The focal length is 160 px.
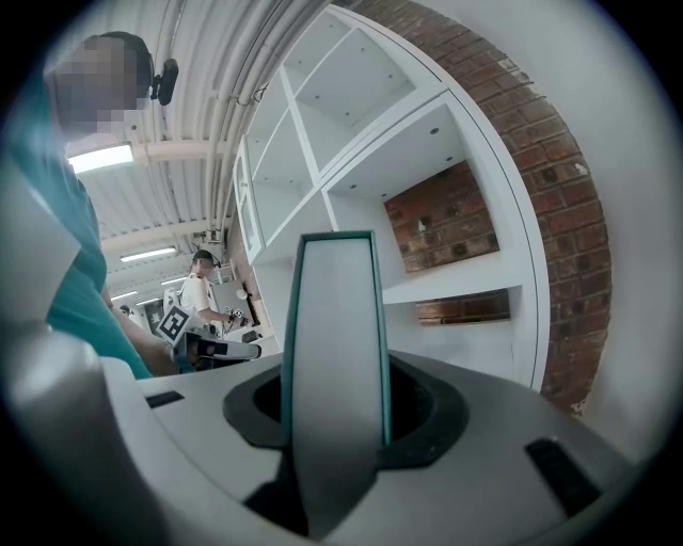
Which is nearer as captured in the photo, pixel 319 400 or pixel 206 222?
pixel 319 400

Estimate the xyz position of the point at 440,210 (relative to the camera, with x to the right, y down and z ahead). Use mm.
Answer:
(285, -184, 425)

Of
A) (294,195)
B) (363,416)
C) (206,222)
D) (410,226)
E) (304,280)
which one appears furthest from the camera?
(206,222)

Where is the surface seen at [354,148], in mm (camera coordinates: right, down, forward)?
(17, -211, 236)

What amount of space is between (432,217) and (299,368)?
1.710ft

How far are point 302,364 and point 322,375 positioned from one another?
0.012 meters

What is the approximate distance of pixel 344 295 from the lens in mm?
93

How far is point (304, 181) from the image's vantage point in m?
0.734

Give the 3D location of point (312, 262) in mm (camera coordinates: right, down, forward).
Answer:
(-20, -6, 98)

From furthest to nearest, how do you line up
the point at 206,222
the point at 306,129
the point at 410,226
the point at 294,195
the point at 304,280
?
the point at 206,222
the point at 294,195
the point at 410,226
the point at 306,129
the point at 304,280

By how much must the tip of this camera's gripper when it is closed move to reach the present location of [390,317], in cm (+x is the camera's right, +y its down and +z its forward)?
(11.5, 5.5, 26.3)

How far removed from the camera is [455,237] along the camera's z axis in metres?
0.416

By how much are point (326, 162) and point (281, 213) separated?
1.432ft

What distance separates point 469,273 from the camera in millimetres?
236

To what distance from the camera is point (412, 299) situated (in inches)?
9.32

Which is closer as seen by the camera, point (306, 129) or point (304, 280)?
point (304, 280)

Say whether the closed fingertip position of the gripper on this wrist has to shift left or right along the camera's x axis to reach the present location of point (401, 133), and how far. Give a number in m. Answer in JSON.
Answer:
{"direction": "right", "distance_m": 0.091}

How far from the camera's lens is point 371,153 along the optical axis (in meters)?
0.222

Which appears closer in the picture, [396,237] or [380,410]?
[380,410]

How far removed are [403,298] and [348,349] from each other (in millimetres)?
191

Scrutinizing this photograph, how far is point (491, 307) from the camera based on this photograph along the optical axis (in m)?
0.369

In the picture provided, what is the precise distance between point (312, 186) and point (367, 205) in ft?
1.432

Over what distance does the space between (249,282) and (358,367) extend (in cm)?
275.2

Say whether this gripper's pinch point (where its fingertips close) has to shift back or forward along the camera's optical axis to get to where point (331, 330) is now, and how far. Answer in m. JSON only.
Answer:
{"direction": "back", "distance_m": 0.022}

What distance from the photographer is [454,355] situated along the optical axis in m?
0.399

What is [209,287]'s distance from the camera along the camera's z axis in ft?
7.361

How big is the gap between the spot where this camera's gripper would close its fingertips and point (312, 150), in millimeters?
389
